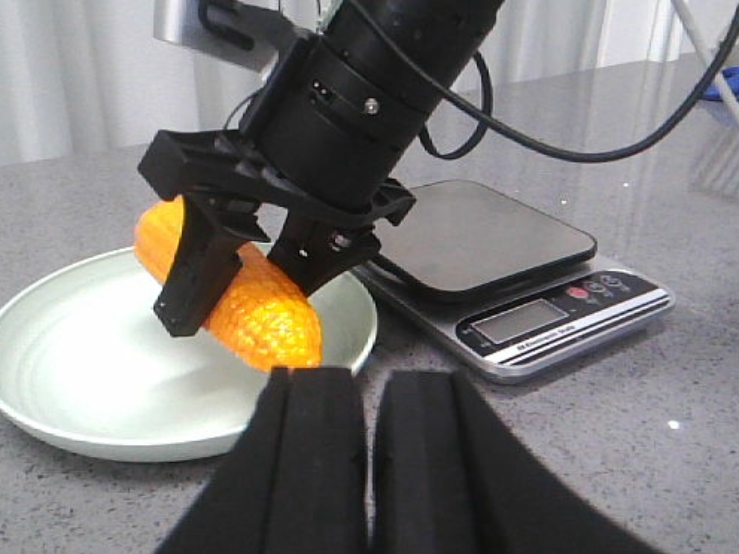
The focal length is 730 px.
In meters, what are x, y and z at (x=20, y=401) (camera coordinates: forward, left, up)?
(0.342, 0.161, -0.057)

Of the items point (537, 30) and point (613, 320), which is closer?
point (613, 320)

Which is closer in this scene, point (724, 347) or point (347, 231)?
point (347, 231)

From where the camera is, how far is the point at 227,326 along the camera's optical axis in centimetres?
32.3

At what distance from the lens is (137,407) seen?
1.156 ft

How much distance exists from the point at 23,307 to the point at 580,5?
35.85 inches

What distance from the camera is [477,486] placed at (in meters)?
0.084

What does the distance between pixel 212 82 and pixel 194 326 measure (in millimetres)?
525

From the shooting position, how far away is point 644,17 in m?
1.105

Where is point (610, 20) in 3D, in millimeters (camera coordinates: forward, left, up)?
(1078, -357, 382)

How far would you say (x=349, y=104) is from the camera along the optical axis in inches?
11.48

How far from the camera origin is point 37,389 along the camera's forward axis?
359mm

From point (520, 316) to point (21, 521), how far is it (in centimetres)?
25.5

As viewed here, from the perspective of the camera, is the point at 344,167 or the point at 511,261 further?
the point at 511,261

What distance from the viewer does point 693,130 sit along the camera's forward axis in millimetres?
799

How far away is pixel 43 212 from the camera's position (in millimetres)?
586

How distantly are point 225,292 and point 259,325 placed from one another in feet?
0.075

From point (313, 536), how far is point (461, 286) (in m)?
0.328

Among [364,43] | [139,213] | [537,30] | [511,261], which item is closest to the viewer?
[364,43]

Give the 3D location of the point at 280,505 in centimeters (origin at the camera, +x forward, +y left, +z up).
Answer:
(8.2, 1.0, -2.5)

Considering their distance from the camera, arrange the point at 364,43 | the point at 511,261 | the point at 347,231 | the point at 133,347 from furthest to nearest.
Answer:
the point at 511,261, the point at 133,347, the point at 347,231, the point at 364,43

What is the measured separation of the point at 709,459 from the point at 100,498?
26.3 cm

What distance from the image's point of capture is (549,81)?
3.325 feet
